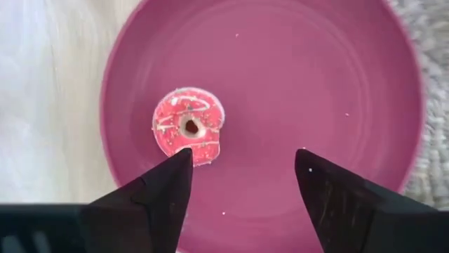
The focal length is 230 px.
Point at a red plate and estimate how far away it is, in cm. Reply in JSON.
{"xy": [337, 83], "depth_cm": 16.6}
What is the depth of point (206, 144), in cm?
15.2
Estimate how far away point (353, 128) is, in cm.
16.9
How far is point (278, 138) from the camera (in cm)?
16.9
